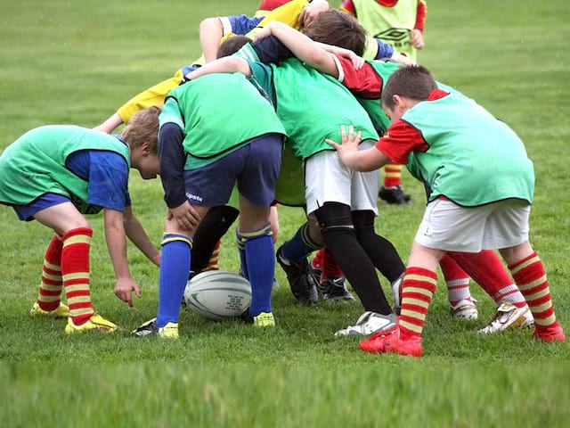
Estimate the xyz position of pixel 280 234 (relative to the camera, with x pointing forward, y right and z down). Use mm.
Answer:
(16672, -34, 177)

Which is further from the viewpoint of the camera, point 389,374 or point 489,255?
point 489,255

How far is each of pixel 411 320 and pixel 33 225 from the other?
28.2ft

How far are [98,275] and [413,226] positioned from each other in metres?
3.66

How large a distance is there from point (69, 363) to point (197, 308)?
2.27 meters

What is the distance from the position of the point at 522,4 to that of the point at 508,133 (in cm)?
5427

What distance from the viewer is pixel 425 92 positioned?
32.9ft

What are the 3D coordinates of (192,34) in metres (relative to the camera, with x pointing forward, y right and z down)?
(53.16, -2.48, -4.83)

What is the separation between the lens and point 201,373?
7617mm

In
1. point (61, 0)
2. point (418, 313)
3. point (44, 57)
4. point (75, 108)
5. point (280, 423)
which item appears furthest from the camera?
point (61, 0)

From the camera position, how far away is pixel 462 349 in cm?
975

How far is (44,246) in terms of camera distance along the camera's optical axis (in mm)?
16031

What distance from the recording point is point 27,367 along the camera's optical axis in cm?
829

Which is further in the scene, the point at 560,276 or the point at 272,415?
the point at 560,276

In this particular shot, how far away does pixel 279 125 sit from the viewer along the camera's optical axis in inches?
410

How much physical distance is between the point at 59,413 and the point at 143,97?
5946mm

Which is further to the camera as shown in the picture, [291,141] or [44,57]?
[44,57]

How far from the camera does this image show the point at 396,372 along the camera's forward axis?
7.83 m

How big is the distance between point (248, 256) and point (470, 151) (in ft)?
7.19

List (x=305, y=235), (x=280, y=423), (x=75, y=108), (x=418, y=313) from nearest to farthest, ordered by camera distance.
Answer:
1. (x=280, y=423)
2. (x=418, y=313)
3. (x=305, y=235)
4. (x=75, y=108)

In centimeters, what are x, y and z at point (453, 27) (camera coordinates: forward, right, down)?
(5462, 467, -516)

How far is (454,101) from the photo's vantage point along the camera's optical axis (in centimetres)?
973

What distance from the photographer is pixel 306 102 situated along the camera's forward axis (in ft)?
35.9
